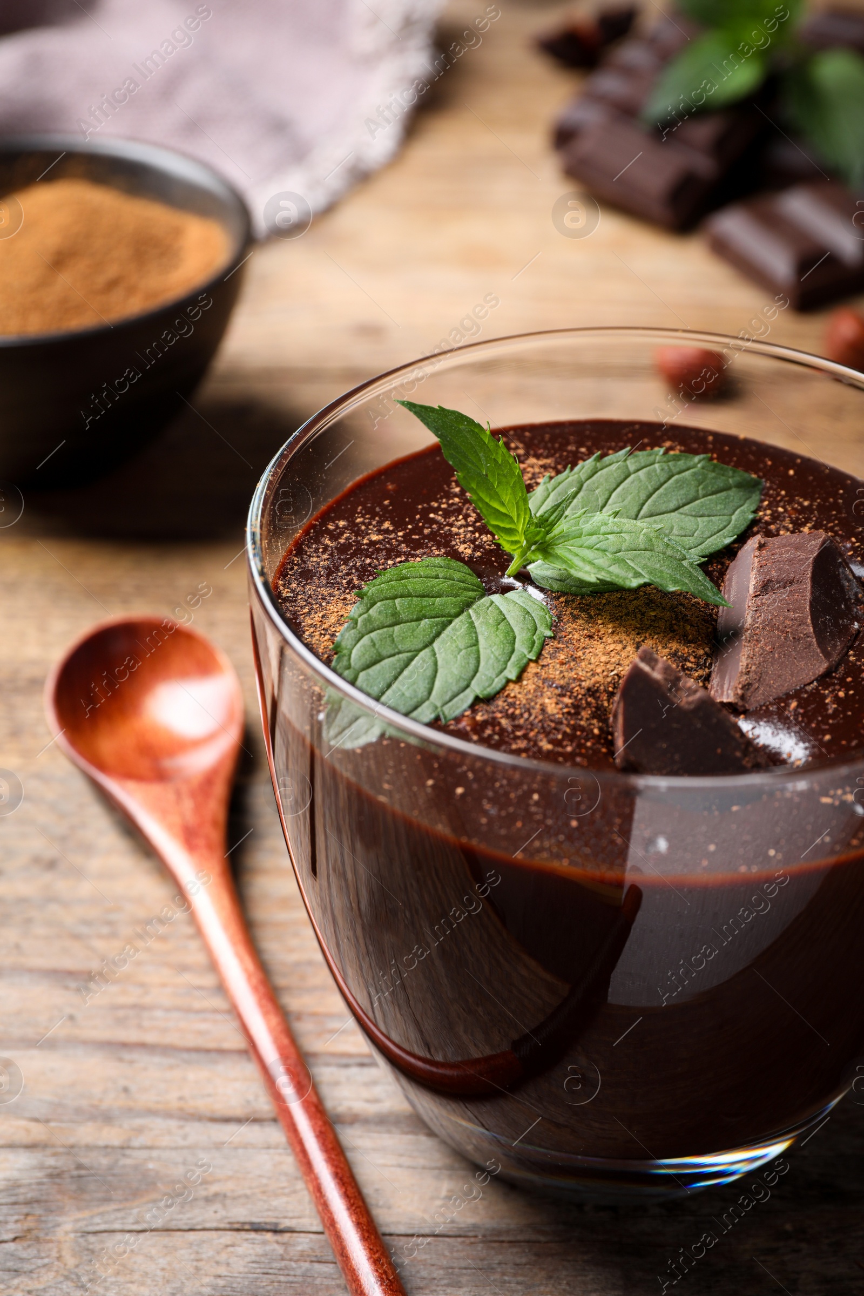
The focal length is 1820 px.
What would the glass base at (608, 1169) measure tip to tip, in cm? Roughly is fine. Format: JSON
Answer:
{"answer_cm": 5}
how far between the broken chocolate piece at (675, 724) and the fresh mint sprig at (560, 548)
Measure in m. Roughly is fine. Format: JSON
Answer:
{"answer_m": 0.04}
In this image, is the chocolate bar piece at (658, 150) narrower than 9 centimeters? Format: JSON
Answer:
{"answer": true}
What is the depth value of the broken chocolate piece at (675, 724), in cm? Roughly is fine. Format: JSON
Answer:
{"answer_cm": 20}
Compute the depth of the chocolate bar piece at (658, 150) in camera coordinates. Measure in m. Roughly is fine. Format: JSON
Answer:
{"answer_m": 0.46}
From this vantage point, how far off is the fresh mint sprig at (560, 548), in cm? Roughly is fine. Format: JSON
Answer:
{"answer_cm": 23}
